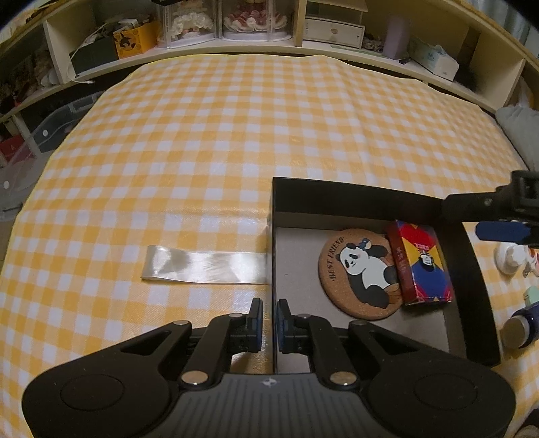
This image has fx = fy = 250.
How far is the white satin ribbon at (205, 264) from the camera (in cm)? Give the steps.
True size ≈ 3.1 cm
Opposite edges: (204, 283), (206, 251)
Size in the image = √((206 − 204)² + (283 − 251)²) = 32 px
Distance from the camera = focal length × true size / size in the image = 250 × 3.1 / 32 = 24.2 cm
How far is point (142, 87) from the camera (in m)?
0.378
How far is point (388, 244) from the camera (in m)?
0.252
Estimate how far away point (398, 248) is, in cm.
23.5
